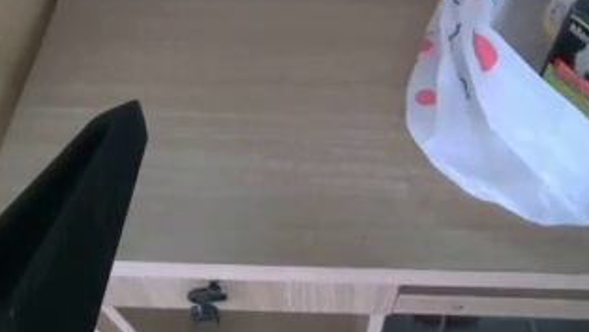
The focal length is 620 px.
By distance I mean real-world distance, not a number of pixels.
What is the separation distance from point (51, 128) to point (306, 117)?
198mm

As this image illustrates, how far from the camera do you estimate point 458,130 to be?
42.8 centimetres

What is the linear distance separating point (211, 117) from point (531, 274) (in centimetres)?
26.3

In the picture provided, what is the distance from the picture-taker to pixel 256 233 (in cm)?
44.3

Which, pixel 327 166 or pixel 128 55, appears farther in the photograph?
pixel 128 55

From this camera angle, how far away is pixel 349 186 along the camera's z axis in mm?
461

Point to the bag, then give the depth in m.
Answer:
(513, 117), 0.401 m

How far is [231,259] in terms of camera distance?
1.421 feet

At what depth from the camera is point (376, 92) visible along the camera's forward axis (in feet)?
1.67

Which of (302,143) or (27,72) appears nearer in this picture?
(302,143)

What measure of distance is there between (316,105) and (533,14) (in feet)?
0.71

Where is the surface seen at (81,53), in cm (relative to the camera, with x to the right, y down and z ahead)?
(-18.0, -9.4, 53.6)

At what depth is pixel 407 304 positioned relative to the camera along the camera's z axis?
0.53 m

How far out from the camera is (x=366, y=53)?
529mm

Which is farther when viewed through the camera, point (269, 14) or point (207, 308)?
point (269, 14)

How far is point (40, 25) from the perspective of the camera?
56.3 cm

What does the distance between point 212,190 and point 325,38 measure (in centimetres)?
17.1

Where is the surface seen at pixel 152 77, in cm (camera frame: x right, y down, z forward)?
(-11.7, -7.1, 52.0)
